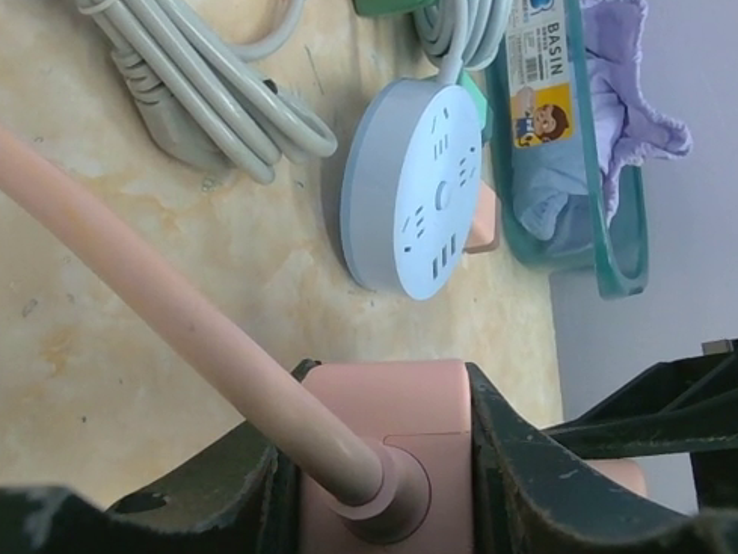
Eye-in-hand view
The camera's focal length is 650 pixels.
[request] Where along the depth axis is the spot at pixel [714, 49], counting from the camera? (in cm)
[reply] Roughly 64.3 cm from the viewpoint.
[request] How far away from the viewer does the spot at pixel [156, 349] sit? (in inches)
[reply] That's 8.6 in.
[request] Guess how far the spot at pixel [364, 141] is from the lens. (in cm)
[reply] It's roughly 29.2 cm from the lens.
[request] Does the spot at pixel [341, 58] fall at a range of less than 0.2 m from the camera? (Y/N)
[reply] N
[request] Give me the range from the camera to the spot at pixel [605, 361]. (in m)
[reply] Maybe 0.699 m.
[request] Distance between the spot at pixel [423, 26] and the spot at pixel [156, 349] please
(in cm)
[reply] approx 28.2 cm
